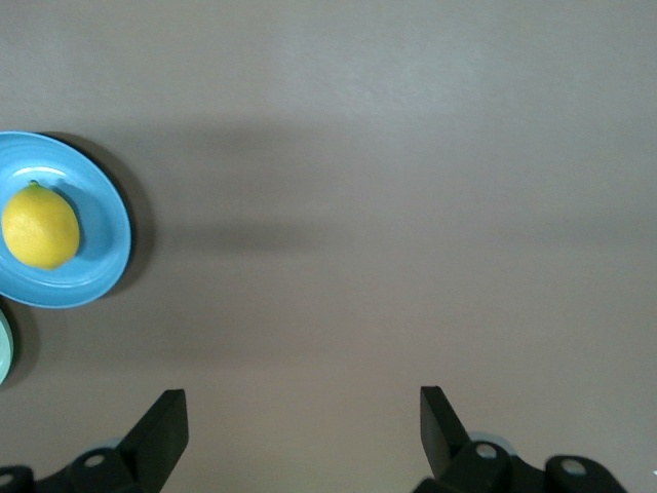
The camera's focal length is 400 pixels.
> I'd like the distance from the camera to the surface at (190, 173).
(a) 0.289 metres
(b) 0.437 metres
(b)
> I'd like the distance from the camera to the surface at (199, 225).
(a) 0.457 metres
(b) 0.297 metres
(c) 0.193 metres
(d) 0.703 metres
(a)
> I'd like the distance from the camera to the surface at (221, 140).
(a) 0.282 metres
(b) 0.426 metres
(b)
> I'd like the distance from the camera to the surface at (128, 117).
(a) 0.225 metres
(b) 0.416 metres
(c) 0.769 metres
(b)
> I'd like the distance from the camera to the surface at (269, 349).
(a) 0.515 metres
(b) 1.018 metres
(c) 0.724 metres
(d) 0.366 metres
(a)
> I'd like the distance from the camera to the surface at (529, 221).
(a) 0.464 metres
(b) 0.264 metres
(a)
